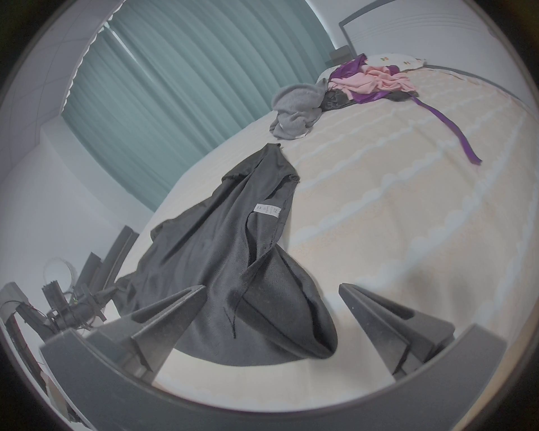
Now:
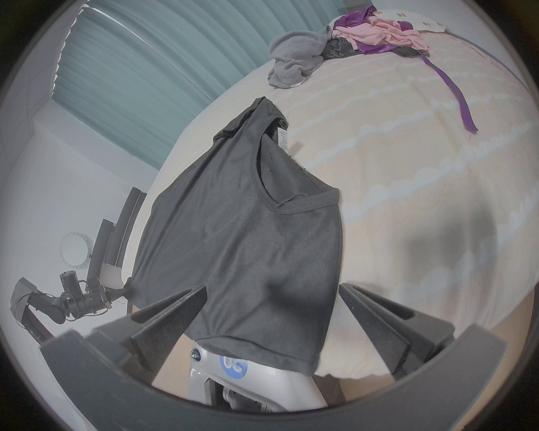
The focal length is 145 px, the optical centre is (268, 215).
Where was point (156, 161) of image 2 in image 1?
[151, 203]
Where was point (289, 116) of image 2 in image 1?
[300, 167]
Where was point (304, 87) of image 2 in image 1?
[309, 138]
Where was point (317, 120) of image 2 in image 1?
[332, 170]
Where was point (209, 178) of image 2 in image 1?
[212, 230]
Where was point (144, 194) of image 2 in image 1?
[136, 234]
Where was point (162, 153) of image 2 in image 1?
[158, 196]
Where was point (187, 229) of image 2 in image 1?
[186, 287]
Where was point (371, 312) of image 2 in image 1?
on the gripper
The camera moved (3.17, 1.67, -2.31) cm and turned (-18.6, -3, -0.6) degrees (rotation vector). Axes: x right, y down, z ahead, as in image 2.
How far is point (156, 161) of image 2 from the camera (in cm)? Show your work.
Same point in image 1: (151, 203)
Lens distortion: too large to triangulate
Estimated depth: about 201.0 cm
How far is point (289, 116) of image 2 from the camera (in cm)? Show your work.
Same point in image 1: (300, 167)
Lens distortion: too large to triangulate
Estimated depth: about 22.0 cm
